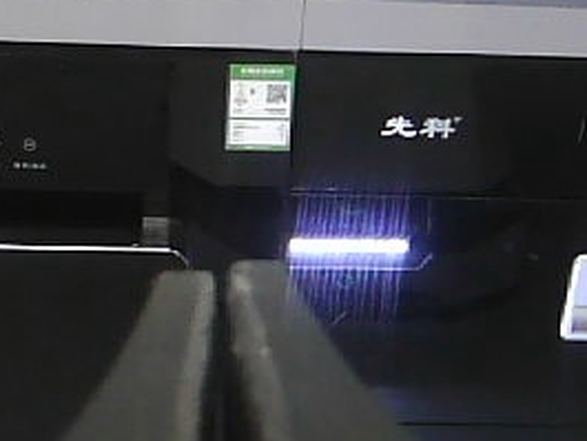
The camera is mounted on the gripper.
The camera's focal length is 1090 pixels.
**Question:** camera to the surface at (563, 437) distance pls
a: 92.8 cm b: 166.0 cm c: 29.0 cm d: 51.9 cm
**Answer:** a

**Question:** Distance between the surface at (89, 158) and the surface at (433, 351) please
a: 48.7 cm b: 30.2 cm c: 78.5 cm d: 18.8 cm
**Answer:** b

**Question:** Estimate the camera's range to the surface at (182, 200).
a: 78.3 cm b: 220.4 cm c: 46.6 cm d: 131.4 cm
**Answer:** a

**Question:** From the surface at (563, 437), how far is the surface at (182, 200)?
a: 36.9 cm b: 10.8 cm c: 24.5 cm d: 16.3 cm
**Answer:** a

